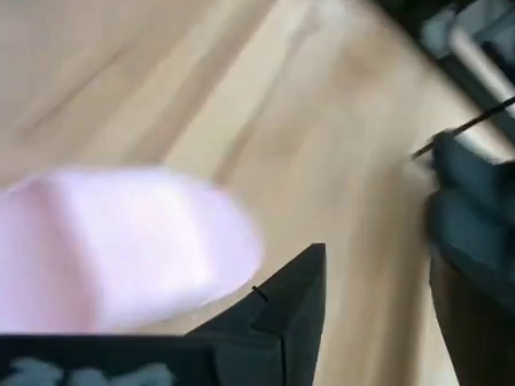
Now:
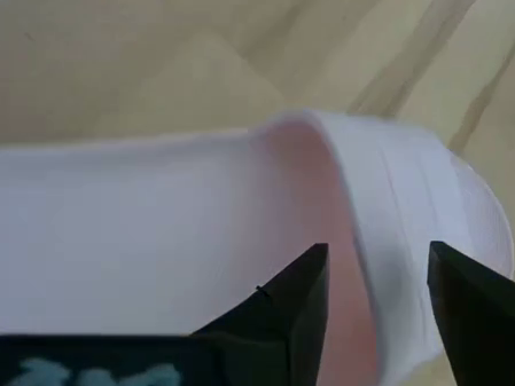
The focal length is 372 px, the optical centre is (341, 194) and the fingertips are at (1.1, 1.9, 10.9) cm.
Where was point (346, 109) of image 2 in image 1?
[118, 159]
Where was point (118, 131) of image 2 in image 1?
out of view
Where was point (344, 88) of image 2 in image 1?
[120, 139]
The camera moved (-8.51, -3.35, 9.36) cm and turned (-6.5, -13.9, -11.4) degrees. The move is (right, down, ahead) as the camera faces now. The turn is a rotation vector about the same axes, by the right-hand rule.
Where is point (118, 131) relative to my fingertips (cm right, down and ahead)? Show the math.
In image 1: out of view, so can't triangulate
Depth by eye ≈ 13.7 cm
Right of the camera = (x − centre x) × depth / focal length = (118 − 341) × 13.7 / 372 = -8.2 cm
Down from the camera = (y − centre y) × depth / focal length = (131 − 194) × 13.7 / 372 = -2.3 cm
From the fingertips = (right, down, depth) − fingertips = (-8.2, -2.3, 13.7) − (1.1, 1.9, 10.9) = (-9.3, -4.2, 2.8) cm
Between the fingers? no
